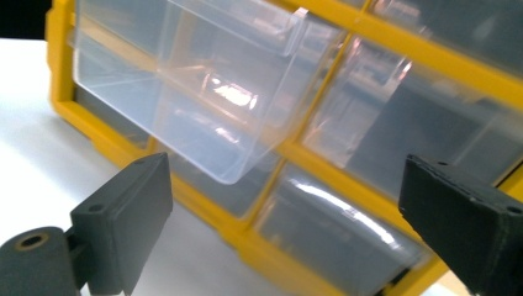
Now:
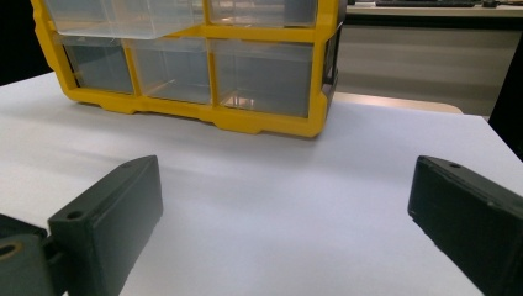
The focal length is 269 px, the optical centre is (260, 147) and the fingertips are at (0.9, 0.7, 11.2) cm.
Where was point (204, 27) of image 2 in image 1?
[288, 145]
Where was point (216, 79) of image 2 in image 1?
[264, 204]
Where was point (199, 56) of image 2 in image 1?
[260, 173]
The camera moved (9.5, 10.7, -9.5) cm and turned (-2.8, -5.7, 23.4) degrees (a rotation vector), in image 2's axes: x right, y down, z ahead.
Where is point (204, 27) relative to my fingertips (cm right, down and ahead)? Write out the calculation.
Match in image 1: (288, 145)
Lens distortion: small
Without the rotation = (288, 145) rotated by (2.8, 5.7, -23.4) degrees = (309, 115)
Shift in x = 309 − 204 = 105 px
Pixels from centre = 309 − 260 = 49 px
Depth = (focal length × move right − pixels from centre × move ahead) / shift = (269 × 9.5 − 49 × (-9.5)) / 105 = (2555.5 − (-465.5)) / 105 = 3021 / 105 = 28.8 cm
Right of the camera = (x − centre x) × depth / focal length = (204 − 260) × 28.8 / 269 = -6.0 cm
Down from the camera = (y − centre y) × depth / focal length = (27 − 147) × 28.8 / 269 = -12.8 cm
From the fingertips = (right, down, depth) − fingertips = (-6.0, -12.8, 28.8) − (0.9, 0.7, 11.2) = (-6.9, -13.5, 17.6) cm
Between the fingers? no
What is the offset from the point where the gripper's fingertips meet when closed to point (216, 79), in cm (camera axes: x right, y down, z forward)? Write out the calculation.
Match in image 1: (264, 204)
Lens distortion: small
Without the rotation = (264, 204) rotated by (2.8, 5.7, -23.4) degrees = (310, 180)
Shift in y = 180 − 79 = 101 px
Pixels from centre = 180 − 147 = 33 px
Depth = (focal length × move down − pixels from centre × move ahead) / shift = (269 × 10.7 − 33 × (-9.5)) / 101 = (2878.3 − (-313.5)) / 101 = 3191.8 / 101 = 31.6 cm
Right of the camera = (x − centre x) × depth / focal length = (216 − 260) × 31.6 / 269 = -5.2 cm
Down from the camera = (y − centre y) × depth / focal length = (79 − 147) × 31.6 / 269 = -8.0 cm
From the fingertips = (right, down, depth) − fingertips = (-5.2, -8.0, 31.6) − (0.9, 0.7, 11.2) = (-6.1, -8.7, 20.4) cm
Between the fingers? no
